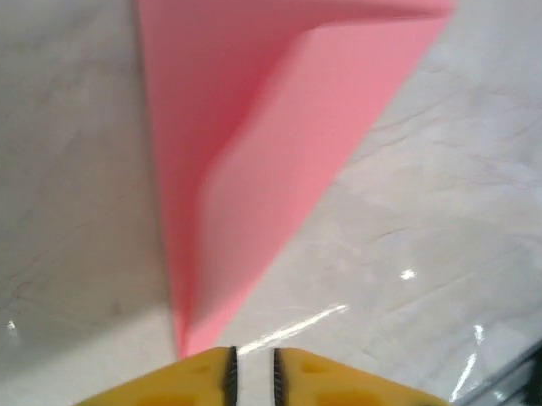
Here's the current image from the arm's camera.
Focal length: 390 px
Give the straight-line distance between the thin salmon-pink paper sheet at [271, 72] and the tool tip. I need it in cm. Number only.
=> 7.3
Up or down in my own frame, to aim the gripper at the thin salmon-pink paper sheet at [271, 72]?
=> up
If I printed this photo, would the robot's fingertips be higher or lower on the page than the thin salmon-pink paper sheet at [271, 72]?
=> lower
